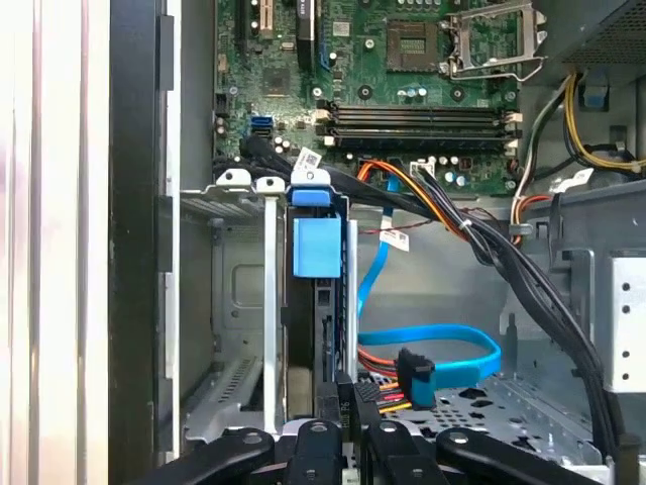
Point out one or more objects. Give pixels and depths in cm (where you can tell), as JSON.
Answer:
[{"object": "cage", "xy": [243, 304], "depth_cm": 33.3}, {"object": "motherboard", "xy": [404, 71], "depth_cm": 31.9}, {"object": "disk", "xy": [315, 254], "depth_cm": 17.8}, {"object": "blue data cable", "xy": [434, 331]}]

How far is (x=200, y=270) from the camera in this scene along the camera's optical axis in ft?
0.95

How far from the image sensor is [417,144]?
303mm

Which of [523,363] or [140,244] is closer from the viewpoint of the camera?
[140,244]

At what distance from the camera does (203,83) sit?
275mm

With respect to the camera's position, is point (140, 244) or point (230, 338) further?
point (230, 338)

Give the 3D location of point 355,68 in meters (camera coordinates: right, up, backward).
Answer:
(0.028, 0.145, -0.320)

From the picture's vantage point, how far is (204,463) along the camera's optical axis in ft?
0.32

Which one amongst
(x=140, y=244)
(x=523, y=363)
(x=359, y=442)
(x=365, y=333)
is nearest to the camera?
(x=359, y=442)

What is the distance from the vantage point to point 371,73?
32.0 cm

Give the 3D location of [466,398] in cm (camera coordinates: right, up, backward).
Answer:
(10.4, -10.7, -28.3)

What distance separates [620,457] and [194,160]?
270mm

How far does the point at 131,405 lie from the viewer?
160 millimetres

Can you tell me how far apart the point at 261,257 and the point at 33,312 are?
0.20 m

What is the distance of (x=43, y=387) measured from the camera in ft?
1.09

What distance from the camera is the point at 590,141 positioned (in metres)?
0.33

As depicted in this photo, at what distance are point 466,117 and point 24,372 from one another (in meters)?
0.42

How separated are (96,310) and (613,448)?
35.8 centimetres
